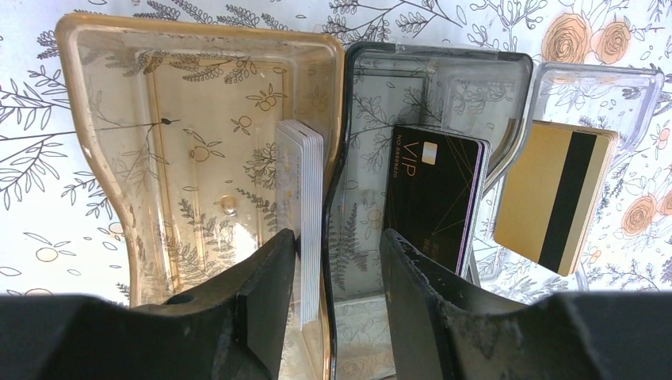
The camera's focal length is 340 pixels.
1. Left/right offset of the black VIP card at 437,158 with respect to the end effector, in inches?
right: 1.9 in
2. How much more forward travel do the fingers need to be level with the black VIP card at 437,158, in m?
0.040 m
